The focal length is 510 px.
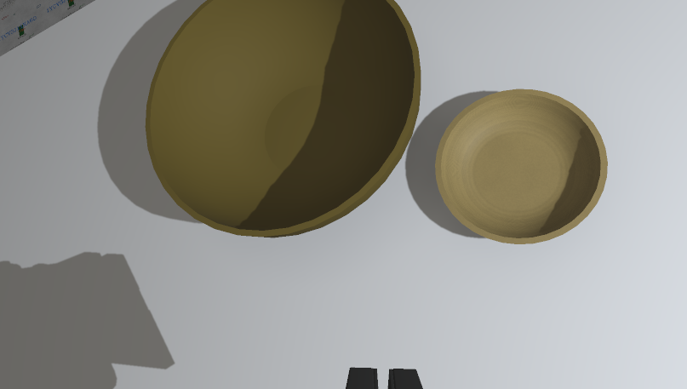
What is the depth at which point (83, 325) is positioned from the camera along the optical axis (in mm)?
325

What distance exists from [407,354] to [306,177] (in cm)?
11.4

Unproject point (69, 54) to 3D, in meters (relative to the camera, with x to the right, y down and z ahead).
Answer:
(-0.210, -0.107, 0.391)

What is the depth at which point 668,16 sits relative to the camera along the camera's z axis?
27.1cm

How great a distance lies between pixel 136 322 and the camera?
0.315 m

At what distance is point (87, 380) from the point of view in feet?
1.032

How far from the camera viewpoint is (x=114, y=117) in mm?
362

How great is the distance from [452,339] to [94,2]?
1.186ft

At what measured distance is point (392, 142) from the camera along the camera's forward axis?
0.274 metres

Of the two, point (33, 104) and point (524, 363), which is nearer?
point (524, 363)

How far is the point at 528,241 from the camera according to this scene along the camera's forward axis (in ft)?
0.806

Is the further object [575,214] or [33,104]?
[33,104]

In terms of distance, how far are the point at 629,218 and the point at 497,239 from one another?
0.216 ft

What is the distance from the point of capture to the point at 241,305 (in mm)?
298

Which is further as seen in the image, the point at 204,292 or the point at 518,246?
the point at 204,292

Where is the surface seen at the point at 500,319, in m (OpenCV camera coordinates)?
(0.078, 0.063, 0.257)

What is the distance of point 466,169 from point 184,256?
0.178 metres
